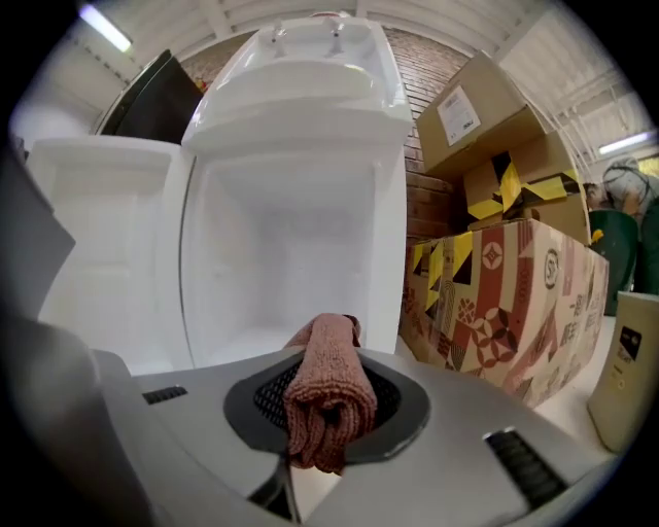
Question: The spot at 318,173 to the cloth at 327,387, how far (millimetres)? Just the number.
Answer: 227

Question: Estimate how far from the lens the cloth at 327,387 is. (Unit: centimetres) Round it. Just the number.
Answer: 5

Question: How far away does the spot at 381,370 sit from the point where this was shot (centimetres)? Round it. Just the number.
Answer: 7

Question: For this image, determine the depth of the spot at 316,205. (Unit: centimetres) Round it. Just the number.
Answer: 31

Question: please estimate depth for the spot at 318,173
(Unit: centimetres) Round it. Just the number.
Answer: 20

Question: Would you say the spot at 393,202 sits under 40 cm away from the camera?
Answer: yes

